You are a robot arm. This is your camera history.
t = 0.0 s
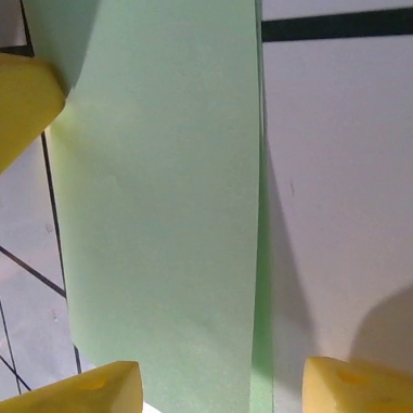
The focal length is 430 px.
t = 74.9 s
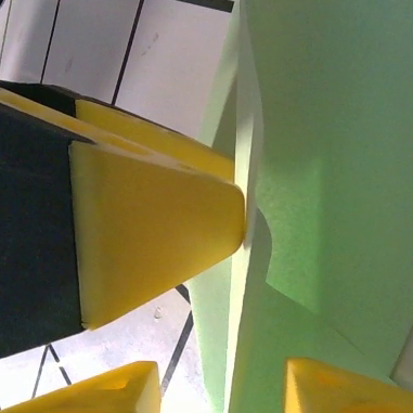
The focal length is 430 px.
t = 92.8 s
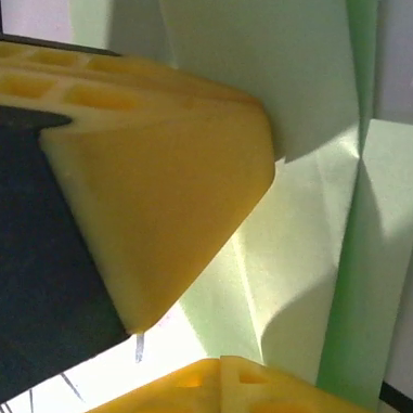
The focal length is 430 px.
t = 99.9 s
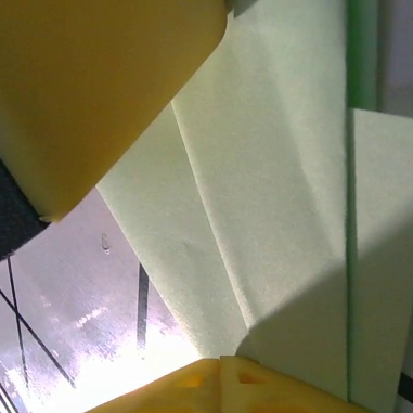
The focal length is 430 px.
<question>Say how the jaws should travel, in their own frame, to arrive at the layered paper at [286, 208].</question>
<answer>Right by 1.0 centimeters, up by 4.4 centimeters, back by 0.5 centimeters.</answer>
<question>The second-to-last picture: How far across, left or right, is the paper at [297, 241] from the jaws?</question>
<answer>Right by 1.5 centimeters.</answer>
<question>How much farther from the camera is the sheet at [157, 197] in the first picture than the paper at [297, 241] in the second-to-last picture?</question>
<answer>3.7 centimeters.</answer>
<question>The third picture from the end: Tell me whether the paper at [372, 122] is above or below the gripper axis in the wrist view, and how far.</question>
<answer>Up by 4.7 centimeters.</answer>
